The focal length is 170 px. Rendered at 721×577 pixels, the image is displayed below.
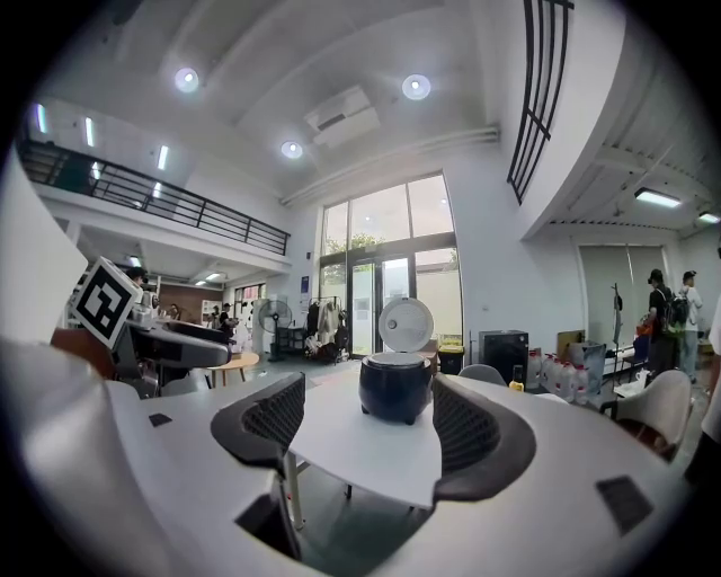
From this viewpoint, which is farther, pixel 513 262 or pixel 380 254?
pixel 380 254

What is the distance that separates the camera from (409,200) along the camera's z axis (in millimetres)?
4608

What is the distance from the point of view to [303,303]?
218.19 inches

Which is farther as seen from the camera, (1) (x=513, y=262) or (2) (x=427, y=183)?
(2) (x=427, y=183)

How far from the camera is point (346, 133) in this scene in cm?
381.6

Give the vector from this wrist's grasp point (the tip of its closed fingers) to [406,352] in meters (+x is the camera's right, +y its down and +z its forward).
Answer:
(0.233, 0.250, 0.730)

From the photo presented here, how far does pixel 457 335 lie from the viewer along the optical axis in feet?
11.688

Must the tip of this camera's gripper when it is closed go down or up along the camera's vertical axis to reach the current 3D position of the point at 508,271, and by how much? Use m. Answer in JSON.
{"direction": "up", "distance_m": 0.522}

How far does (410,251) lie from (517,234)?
102.98 inches

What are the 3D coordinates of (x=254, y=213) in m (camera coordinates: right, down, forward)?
(-3.817, -2.817, 5.149)

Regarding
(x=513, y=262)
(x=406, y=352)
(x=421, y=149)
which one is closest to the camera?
(x=406, y=352)

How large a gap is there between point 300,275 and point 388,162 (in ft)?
15.257

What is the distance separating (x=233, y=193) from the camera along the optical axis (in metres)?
4.461

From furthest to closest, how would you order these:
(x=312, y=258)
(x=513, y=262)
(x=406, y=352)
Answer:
1. (x=312, y=258)
2. (x=513, y=262)
3. (x=406, y=352)

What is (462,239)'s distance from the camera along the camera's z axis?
11.592ft

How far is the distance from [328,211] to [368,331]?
4688 millimetres

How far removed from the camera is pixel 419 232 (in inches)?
171.34

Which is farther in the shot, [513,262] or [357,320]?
[357,320]

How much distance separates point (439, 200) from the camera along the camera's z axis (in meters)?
4.170

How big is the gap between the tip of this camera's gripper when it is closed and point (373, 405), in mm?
617

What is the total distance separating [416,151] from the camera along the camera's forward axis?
153.46 inches

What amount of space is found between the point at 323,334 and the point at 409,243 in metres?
3.422

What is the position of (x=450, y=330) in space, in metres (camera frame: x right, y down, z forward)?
(2.042, 0.874, 3.668)

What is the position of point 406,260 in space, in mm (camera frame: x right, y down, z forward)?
(1183, -863, 4459)

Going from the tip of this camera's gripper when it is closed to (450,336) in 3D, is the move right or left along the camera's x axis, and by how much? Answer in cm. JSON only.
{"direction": "right", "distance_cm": 204.5}

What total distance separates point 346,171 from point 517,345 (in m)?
6.101

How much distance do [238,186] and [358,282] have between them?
5381mm
